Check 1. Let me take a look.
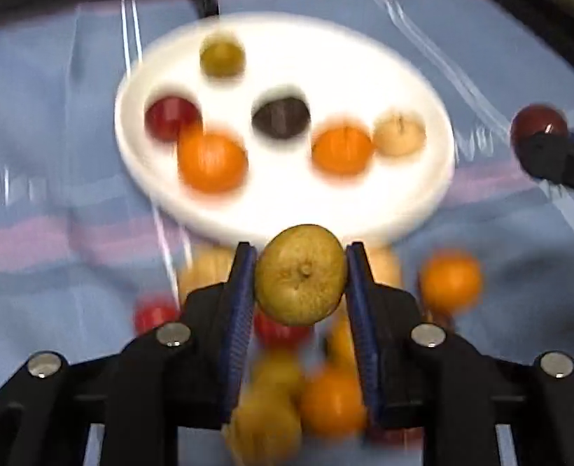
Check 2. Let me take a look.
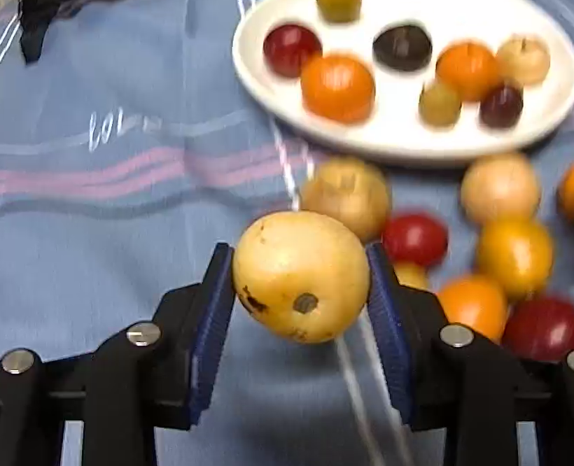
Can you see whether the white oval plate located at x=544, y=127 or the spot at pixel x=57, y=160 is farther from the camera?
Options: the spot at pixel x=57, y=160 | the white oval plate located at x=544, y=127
the spot at pixel x=57, y=160
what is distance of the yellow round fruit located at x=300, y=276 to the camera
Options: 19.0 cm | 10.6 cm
10.6 cm
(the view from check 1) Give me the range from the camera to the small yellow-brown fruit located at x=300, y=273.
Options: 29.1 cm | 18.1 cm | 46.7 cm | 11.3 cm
11.3 cm
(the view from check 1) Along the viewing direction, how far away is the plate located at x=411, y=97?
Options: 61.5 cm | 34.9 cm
34.9 cm
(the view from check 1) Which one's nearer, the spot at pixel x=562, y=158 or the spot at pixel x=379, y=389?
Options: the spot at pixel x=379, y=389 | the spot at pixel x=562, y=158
the spot at pixel x=379, y=389
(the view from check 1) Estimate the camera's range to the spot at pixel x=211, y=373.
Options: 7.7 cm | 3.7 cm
7.7 cm
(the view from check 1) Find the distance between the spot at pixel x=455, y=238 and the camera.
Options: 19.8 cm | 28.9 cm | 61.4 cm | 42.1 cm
28.9 cm
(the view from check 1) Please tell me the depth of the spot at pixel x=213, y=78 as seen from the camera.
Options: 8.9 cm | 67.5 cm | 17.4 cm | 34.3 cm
34.3 cm
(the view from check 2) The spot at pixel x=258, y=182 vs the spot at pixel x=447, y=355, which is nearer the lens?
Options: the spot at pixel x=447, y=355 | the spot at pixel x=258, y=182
the spot at pixel x=447, y=355
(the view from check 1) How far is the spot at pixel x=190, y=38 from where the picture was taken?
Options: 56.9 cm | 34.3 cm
34.3 cm
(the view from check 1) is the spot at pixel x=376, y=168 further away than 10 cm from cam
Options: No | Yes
Yes
